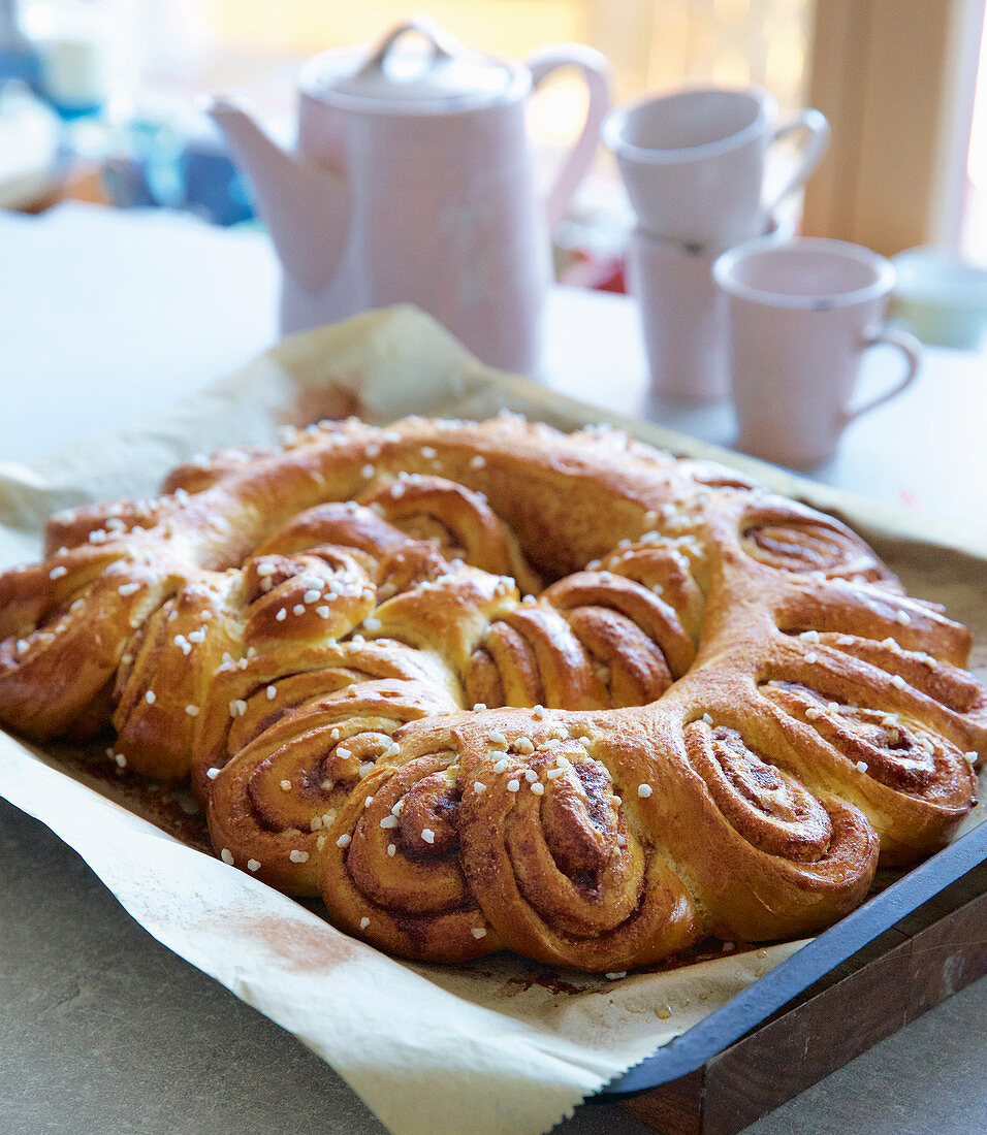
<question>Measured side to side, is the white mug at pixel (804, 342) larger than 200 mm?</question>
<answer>nope</answer>
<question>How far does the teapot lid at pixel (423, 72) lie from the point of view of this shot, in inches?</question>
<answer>Its depth is about 40.4 in.</answer>
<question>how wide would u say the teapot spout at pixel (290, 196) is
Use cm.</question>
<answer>The teapot spout at pixel (290, 196): about 4.3 cm.</answer>
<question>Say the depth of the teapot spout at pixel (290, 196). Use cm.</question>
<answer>That's 103.6 cm.</answer>
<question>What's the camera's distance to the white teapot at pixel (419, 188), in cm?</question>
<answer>102.2 cm or so.</answer>
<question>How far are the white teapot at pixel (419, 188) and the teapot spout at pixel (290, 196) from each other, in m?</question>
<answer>About 0.071 m.</answer>
